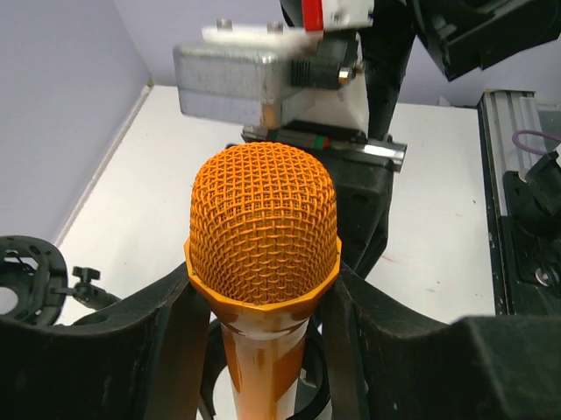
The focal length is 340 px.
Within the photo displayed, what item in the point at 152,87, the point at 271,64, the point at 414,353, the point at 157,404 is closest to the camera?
the point at 414,353

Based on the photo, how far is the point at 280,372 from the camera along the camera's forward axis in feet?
0.434

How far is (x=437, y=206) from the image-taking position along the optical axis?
1.862ft

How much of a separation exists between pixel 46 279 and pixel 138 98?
58.0 centimetres

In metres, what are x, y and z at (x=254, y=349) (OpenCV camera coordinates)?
(-0.010, 0.047, 0.119)

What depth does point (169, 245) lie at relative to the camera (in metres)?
0.576

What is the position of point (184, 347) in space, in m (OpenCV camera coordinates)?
(-0.028, 0.038, 0.096)

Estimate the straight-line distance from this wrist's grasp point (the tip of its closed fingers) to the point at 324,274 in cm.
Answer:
5.0

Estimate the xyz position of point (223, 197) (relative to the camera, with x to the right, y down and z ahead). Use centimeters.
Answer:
(-1.5, -0.4, 8.7)

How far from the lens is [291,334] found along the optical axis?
117 millimetres

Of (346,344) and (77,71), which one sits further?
(77,71)

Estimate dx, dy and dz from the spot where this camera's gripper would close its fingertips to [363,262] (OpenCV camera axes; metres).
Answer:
(0.057, 0.012, 0.065)

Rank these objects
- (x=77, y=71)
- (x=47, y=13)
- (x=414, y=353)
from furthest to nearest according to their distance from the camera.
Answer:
(x=77, y=71) → (x=47, y=13) → (x=414, y=353)

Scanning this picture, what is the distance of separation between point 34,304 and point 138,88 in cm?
62.0

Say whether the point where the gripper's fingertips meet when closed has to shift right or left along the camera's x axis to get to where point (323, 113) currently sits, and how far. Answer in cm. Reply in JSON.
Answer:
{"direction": "right", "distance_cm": 2.4}

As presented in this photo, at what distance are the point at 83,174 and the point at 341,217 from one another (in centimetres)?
65.1

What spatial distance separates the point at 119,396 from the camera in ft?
0.205

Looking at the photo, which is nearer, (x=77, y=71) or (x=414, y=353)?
(x=414, y=353)

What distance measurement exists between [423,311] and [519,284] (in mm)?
145

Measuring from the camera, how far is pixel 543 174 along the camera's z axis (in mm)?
439

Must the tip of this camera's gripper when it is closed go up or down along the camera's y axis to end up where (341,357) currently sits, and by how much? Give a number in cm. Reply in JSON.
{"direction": "down", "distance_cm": 1.8}

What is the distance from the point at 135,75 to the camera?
2.539ft

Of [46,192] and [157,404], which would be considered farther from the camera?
[46,192]

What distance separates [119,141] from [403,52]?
2.167 feet

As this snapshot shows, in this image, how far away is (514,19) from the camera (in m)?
0.168

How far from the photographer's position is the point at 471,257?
0.517 m

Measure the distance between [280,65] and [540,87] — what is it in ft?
2.538
